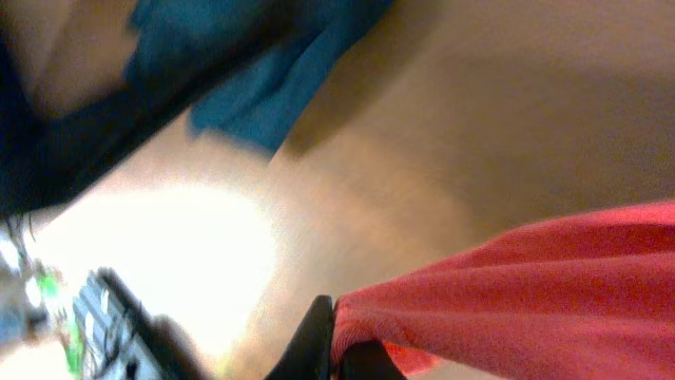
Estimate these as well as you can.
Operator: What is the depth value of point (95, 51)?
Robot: The camera is 52.4 centimeters from point (95, 51).
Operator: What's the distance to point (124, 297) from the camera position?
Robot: I'd estimate 42.4 centimeters.
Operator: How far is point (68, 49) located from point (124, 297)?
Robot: That's roughly 42.2 centimeters.
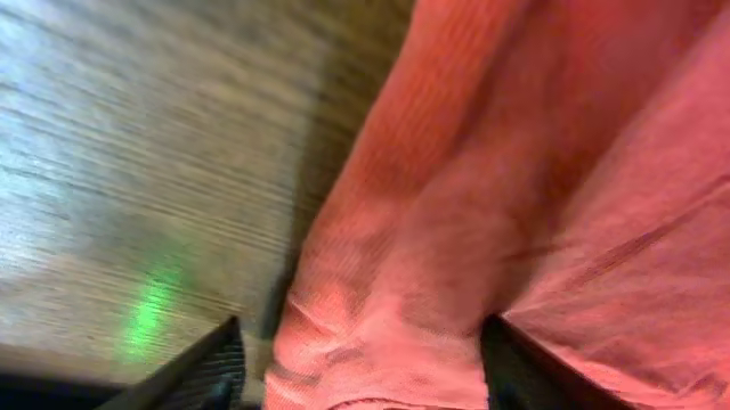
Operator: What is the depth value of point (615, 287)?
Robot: The camera is 8.1 centimeters from point (615, 287).
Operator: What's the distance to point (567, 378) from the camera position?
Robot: I'd estimate 6.2 centimeters.
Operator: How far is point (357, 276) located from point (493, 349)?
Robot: That's roughly 4.0 centimeters.
